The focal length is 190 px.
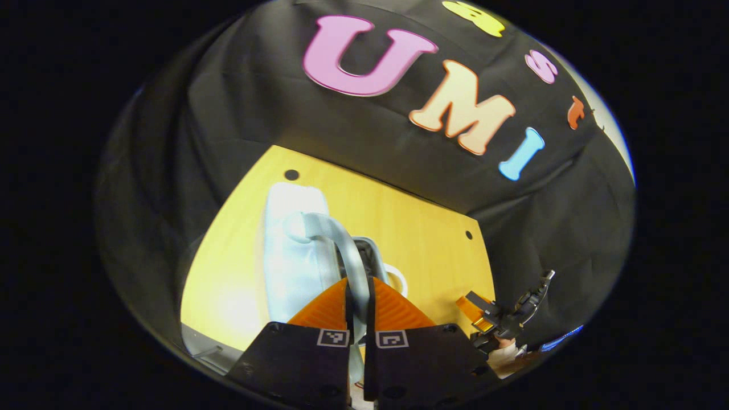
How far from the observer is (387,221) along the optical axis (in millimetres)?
635

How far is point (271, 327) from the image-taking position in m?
0.062

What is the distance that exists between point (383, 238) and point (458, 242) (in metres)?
0.389

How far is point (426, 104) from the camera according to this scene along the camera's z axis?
428mm

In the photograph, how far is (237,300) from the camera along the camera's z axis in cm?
28.4

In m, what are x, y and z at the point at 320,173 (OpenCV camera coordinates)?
(-0.161, -0.143, 0.645)

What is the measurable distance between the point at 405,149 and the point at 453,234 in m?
0.474

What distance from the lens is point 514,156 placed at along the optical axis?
0.519 metres

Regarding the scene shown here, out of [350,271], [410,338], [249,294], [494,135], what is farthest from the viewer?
[494,135]

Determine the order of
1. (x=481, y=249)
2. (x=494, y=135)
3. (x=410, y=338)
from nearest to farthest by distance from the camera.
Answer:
1. (x=410, y=338)
2. (x=494, y=135)
3. (x=481, y=249)

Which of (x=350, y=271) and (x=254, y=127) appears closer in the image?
(x=350, y=271)

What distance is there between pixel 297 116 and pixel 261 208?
35.3cm

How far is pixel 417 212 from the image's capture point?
72.7 cm

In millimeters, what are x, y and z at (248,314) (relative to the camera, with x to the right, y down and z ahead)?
(-257, 269, 275)

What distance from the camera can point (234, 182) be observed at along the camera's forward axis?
73.1 cm

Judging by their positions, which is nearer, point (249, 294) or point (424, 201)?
point (249, 294)

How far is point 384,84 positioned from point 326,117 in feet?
0.709

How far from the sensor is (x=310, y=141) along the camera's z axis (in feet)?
1.936

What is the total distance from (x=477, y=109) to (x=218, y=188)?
1206 mm

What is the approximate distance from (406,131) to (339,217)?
0.377 meters

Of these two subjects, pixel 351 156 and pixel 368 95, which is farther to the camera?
pixel 351 156

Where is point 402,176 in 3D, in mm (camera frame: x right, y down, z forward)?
(148, -136, 686)

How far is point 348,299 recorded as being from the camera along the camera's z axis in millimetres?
106
